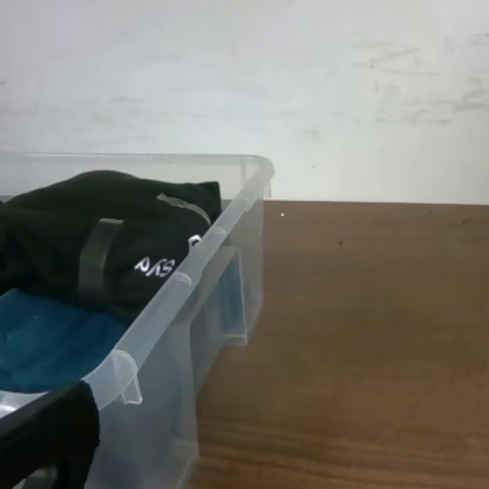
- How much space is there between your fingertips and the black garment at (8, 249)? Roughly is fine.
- 211 millimetres
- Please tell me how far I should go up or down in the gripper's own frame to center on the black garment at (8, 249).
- down 28 millimetres
